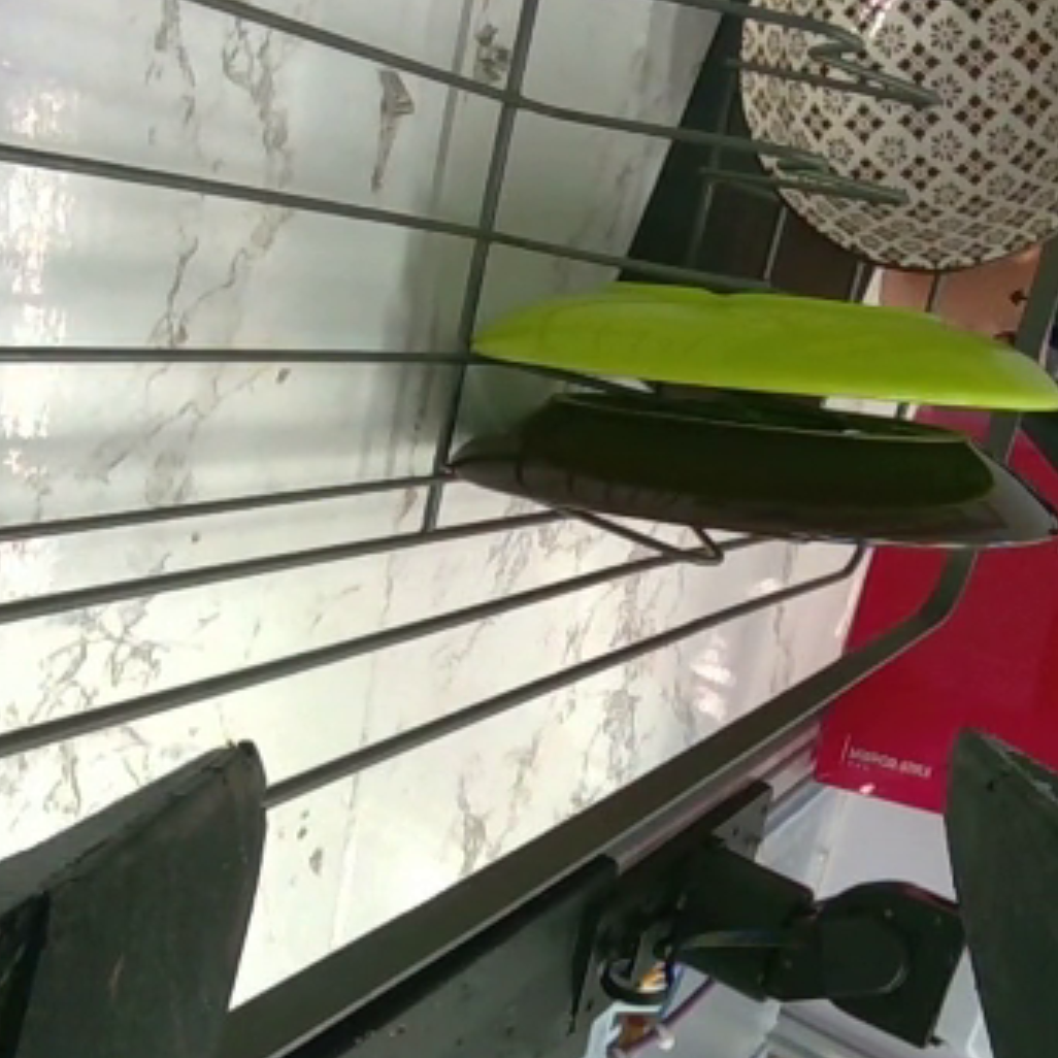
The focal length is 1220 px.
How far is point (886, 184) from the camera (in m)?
0.345
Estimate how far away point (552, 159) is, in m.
0.335
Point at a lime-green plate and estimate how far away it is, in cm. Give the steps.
Pixel: (660, 332)
Opposite edges: (501, 321), (1034, 364)
Size in the image = sqrt((1034 - 501)^2 + (364 - 321)^2) = 535 px
Physical size ≈ 12.5 cm
Distance = focal length * physical size / size in the image = 1220 * 12.5 / 535 = 28.5 cm
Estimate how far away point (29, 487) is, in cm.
22.9
